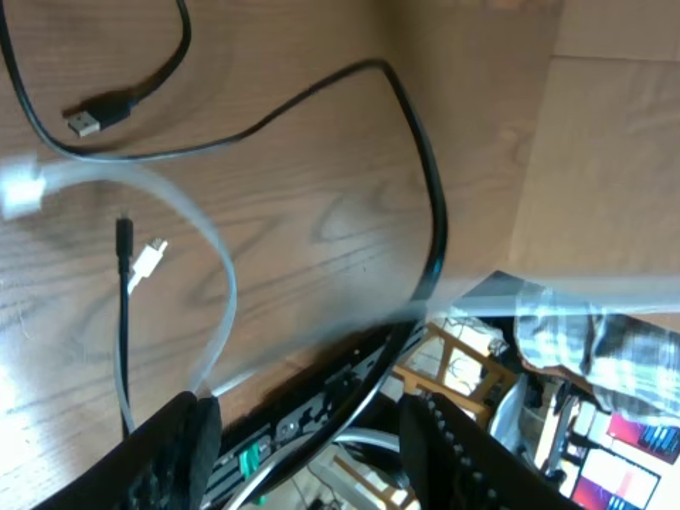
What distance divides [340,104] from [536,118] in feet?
1.743

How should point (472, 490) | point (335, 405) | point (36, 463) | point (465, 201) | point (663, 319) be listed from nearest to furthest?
point (472, 490) → point (36, 463) → point (335, 405) → point (465, 201) → point (663, 319)

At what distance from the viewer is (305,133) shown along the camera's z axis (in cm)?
39.5

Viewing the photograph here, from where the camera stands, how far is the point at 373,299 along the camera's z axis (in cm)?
58.1

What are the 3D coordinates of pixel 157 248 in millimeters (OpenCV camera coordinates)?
(-129, -5, 319)

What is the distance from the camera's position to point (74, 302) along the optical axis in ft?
0.929

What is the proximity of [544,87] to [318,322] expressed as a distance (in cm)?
59.1

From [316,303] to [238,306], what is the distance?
11.0cm

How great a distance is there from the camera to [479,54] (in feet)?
1.923

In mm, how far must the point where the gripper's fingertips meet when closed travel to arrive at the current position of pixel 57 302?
246

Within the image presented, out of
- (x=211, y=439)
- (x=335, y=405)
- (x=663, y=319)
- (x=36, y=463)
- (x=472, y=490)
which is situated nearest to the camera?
(x=472, y=490)

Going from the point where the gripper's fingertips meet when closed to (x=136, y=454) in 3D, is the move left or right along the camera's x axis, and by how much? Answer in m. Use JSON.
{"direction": "left", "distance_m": 0.023}

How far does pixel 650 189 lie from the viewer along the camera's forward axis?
2.459 feet

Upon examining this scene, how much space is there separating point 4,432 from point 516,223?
0.857 meters

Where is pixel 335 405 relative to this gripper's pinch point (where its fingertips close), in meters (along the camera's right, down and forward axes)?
(0.000, 0.138, 0.429)

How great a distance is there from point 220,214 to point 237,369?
157 mm

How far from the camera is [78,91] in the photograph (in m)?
0.247

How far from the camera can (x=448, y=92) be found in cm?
55.9

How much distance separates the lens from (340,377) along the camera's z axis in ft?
1.736

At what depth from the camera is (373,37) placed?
42.3 centimetres

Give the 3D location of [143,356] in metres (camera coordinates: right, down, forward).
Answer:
(-0.149, 0.077, 0.339)

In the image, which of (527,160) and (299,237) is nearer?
(299,237)

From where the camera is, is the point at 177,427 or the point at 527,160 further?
the point at 527,160

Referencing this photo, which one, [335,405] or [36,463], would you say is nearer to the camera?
[36,463]

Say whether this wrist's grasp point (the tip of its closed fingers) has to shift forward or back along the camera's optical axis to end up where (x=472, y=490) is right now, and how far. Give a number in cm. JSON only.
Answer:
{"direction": "back", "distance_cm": 2.6}

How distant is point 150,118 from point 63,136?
55 mm

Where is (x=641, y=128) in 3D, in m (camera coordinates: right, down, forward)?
(0.462, -0.195, 0.731)
